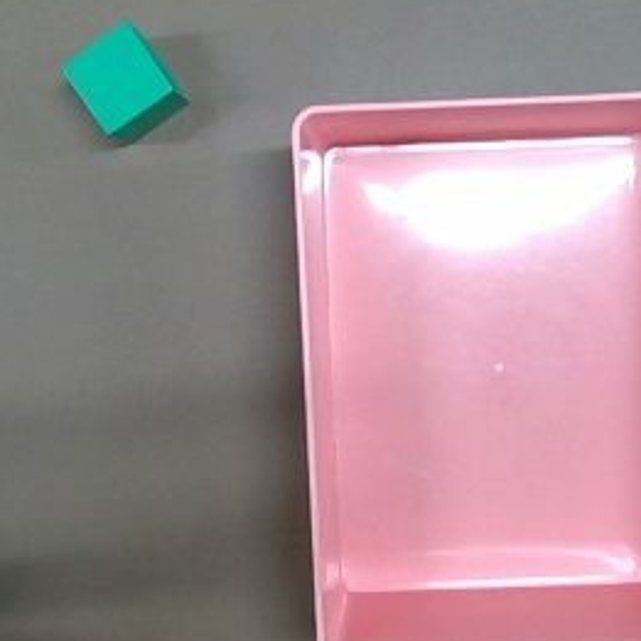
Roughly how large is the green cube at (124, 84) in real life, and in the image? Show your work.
Physical span ≈ 5.8 cm
Opposite edges: (95, 43), (155, 127)
Span in the image = √((155 − 95)² + (127 − 43)²) = 103 px
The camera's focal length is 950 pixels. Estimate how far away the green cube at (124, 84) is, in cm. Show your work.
Depth = focal length × physical span ÷ span in the image = 950 × 5.8 ÷ 103 = 53.5 cm
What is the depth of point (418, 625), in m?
0.609
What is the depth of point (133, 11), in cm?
59.5
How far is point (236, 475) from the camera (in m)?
0.645
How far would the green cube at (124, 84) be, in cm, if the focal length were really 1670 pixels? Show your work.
Depth = focal length × physical span ÷ span in the image = 1670 × 5.8 ÷ 103 = 94.0 cm
